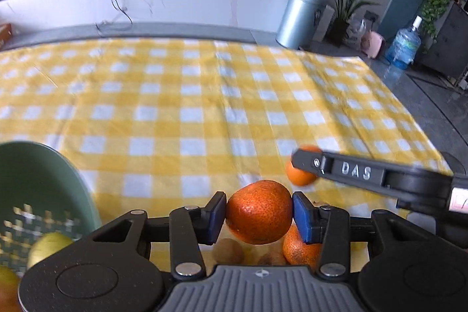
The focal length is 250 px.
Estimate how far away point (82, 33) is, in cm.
113.2
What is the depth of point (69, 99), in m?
0.28
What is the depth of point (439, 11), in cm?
181.7
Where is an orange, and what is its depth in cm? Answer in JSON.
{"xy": [259, 212], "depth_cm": 12.3}
